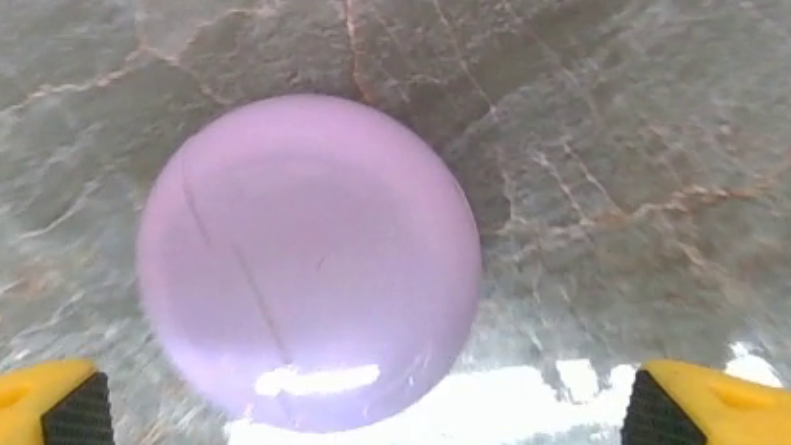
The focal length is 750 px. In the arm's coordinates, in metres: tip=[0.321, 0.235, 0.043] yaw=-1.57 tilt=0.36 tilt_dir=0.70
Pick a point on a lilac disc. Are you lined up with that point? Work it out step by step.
Lilac disc: at (311, 261)
Spot straight below the gripper: (382, 360)
Gap right in the picture ≈ -0.010 m
Gap up in the picture ≈ 0.013 m
Picture right, in the arm's axes = (cos(yaw), sin(yaw)) = (cos(-1.57), sin(-1.57)) = (0.001, -1.000)
Picture up, in the arm's axes = (-sin(yaw), cos(yaw)) = (1.000, 0.001)
Move = gap right · picture right + gap up · picture up = -0.010 · (0.001, -1.000) + 0.013 · (1.000, 0.001) = (0.013, 0.010) m
Target = tip + move = (0.321, 0.235) + (0.013, 0.010) = (0.334, 0.245) m
Distance to move = √(0.013² + 0.010²) = 0.016 m
Lined up (within 0.02 m)? 0.016 < 0.02, so yes
